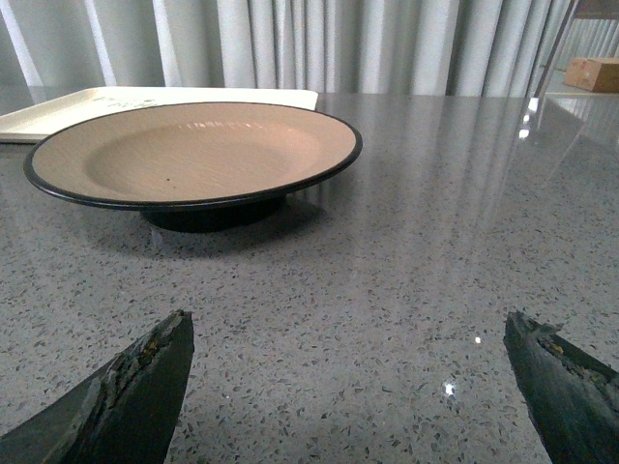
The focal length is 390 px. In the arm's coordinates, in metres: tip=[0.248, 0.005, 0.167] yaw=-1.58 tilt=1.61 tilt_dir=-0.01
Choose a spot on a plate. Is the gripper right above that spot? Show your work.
Plate: pixel (203, 150)
Where the gripper would land: (338, 460)
Gap right in the image: about -0.102 m
Gap up in the image: about 0.253 m
Image right, in the arm's axes = (cos(yaw), sin(yaw)) = (cos(-1.58), sin(-1.58)) = (-0.009, -1.000)
Image up, in the arm's axes = (-sin(yaw), cos(yaw)) = (1.000, -0.009)
Move = gap right * image right + gap up * image up = -0.102 * (-0.009, -1.000) + 0.253 * (1.000, -0.009) = (0.254, 0.100) m
Goal = tip + move = (0.248, 0.005) + (0.254, 0.100) = (0.502, 0.105) m
Length of the move = sqrt(0.254^2 + 0.100^2) = 0.273 m
Lined up (within 0.02 m)? 0.273 >= 0.02, so no
